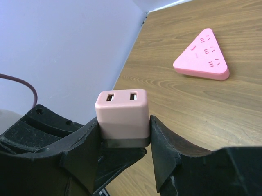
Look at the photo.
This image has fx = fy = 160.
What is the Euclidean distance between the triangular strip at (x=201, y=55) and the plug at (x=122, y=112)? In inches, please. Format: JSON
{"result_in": 14}
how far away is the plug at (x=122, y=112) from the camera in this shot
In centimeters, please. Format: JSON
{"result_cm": 12}
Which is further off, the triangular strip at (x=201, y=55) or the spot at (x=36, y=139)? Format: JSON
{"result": "triangular strip at (x=201, y=55)"}
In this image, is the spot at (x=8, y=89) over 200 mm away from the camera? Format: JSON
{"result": true}
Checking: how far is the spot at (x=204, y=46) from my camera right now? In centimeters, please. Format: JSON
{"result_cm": 40}
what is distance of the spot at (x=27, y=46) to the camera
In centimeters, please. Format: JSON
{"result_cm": 56}
